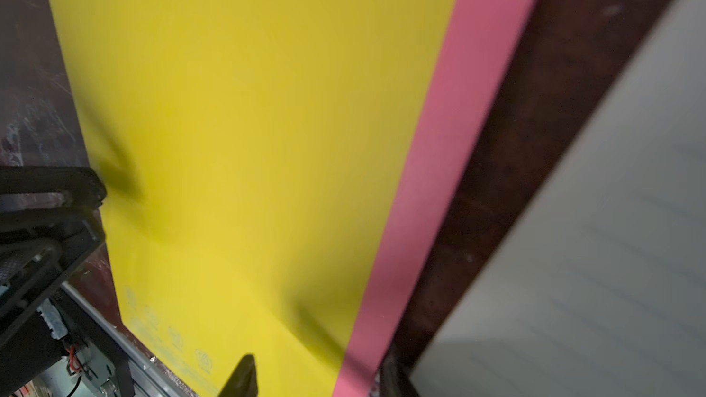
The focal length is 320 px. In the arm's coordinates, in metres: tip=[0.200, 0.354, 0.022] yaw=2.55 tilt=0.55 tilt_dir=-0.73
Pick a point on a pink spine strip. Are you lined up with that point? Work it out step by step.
Pink spine strip: pixel (459, 145)
Spot straight below the gripper: (331, 349)
Offset right in the image ≈ 0.027 m
Offset up in the image ≈ 0.067 m
Image right, in the arm's axes = (cos(yaw), sin(yaw)) = (cos(2.55), sin(2.55)) = (-0.830, 0.558)
Image up, in the arm's axes = (-sin(yaw), cos(yaw)) = (-0.558, -0.830)
Move = offset right · image right + offset up · image up = 0.027 · (-0.830, 0.558) + 0.067 · (-0.558, -0.830) = (-0.060, -0.041) m
New position = tip + move = (0.200, 0.354) + (-0.060, -0.041) = (0.140, 0.313) m
Length of the move = √((-0.060)² + (-0.041)²) = 0.073 m
Lined up (within 0.02 m)? 0.073 ≥ 0.02, so no
